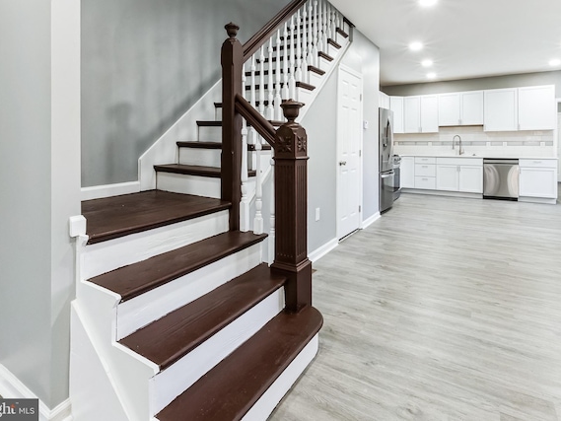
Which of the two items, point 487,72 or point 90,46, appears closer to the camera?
point 90,46

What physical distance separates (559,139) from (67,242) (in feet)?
42.0

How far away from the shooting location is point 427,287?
2898 mm

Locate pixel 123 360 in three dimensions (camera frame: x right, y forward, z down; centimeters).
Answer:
(-56, 129, 53)

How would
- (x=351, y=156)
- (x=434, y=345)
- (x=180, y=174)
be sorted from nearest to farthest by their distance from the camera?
(x=434, y=345)
(x=180, y=174)
(x=351, y=156)

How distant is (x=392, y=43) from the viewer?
527 centimetres

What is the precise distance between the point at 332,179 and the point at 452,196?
5.09 metres

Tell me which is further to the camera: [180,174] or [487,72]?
[487,72]

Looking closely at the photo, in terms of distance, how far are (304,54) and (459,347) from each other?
272 cm

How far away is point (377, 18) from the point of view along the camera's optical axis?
4229 mm

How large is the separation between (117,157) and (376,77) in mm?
4187

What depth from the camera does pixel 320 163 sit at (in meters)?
3.68

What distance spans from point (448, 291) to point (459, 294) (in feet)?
0.29

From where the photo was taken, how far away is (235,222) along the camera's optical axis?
7.58 ft

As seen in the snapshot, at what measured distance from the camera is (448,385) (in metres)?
1.69

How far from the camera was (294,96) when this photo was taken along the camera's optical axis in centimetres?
301

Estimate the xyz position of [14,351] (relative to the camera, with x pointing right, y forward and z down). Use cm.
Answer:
(-117, 161, 62)

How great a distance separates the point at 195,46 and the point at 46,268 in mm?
2460

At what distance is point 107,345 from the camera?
135 cm

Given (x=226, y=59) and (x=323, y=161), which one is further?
(x=323, y=161)

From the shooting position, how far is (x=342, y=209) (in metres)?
4.30

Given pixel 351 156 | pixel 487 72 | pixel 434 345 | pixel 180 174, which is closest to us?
pixel 434 345

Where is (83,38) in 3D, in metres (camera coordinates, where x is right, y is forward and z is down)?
(-1.26, 2.33, -1.10)
